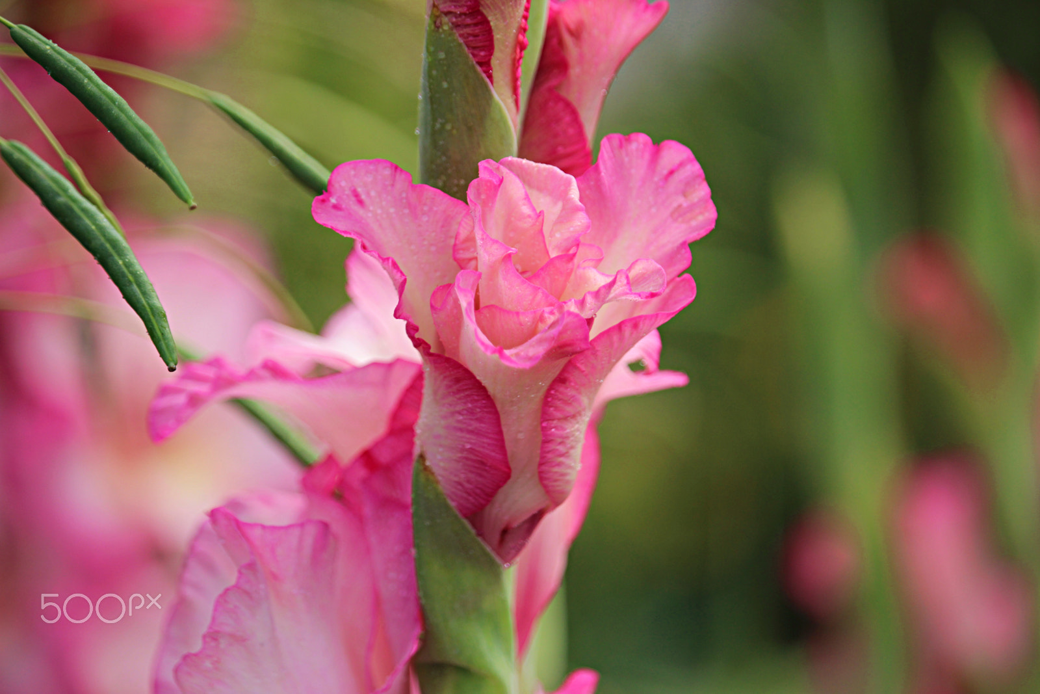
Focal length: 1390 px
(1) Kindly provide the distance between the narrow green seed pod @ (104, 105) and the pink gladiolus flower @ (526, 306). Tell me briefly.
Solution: It comes to 8.6 centimetres.
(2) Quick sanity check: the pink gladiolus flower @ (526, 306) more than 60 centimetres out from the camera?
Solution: No.
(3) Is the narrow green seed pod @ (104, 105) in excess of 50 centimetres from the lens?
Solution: No.
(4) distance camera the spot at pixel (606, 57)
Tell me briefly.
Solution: It's 27.6 centimetres away.
